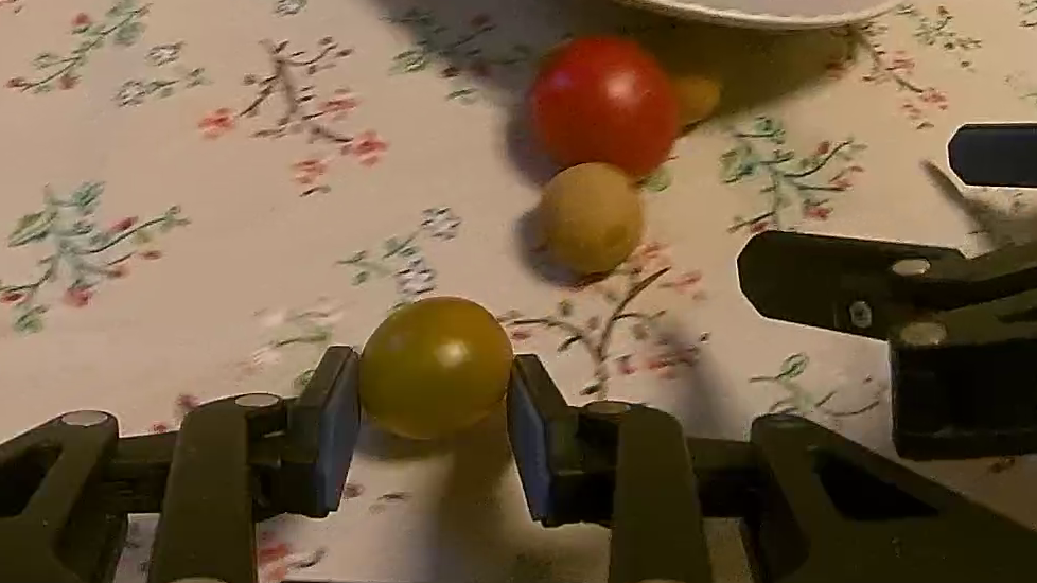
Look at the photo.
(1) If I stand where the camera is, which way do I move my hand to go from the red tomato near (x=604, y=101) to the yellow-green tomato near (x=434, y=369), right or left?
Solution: Left.
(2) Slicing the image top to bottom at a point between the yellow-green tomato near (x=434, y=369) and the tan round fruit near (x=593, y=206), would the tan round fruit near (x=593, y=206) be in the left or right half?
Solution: Right.
